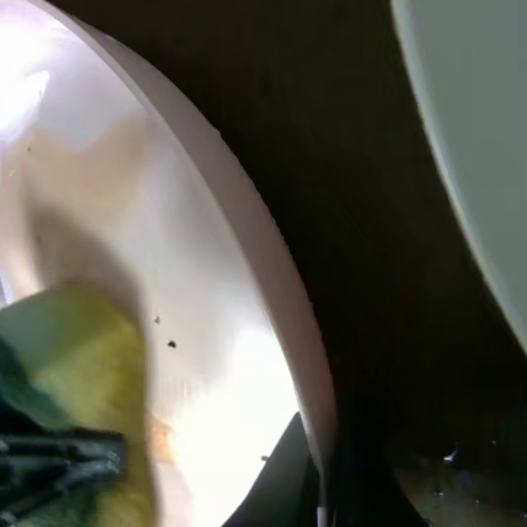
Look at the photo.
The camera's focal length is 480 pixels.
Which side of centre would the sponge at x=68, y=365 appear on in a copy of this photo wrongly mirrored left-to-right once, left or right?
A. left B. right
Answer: B
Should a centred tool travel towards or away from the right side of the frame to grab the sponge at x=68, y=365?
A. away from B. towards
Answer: A
